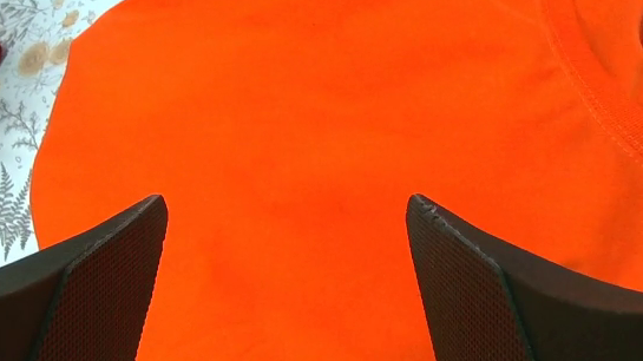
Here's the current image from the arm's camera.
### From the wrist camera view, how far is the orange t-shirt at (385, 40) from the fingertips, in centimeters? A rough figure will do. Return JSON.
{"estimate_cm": 18}

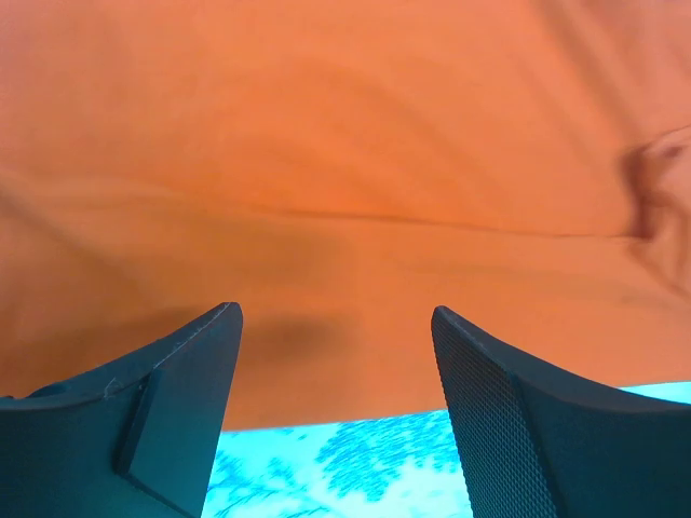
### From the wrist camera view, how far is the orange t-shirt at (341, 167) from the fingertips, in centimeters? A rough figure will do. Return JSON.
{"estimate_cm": 10}

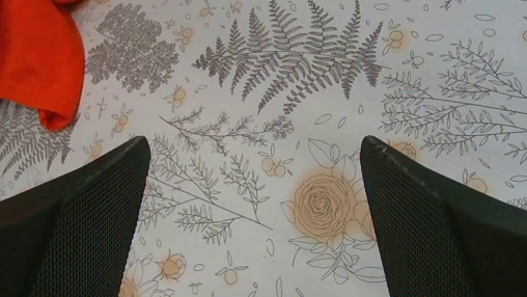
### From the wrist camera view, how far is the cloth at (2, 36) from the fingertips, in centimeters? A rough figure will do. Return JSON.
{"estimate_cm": 37}

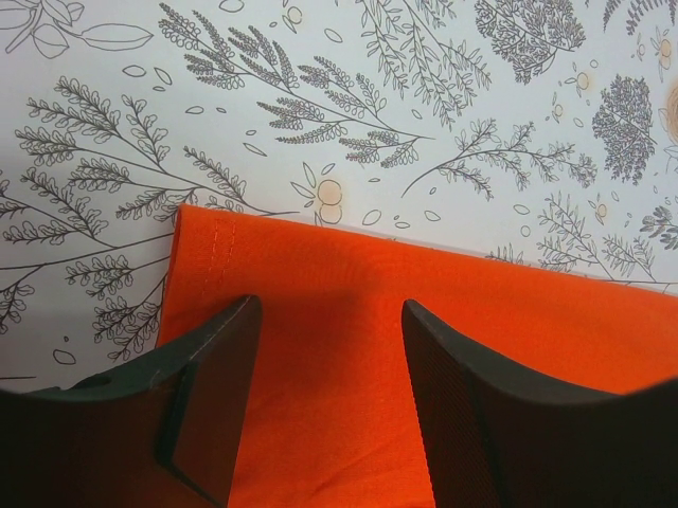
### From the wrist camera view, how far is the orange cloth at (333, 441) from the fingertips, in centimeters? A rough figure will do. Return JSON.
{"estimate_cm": 6}

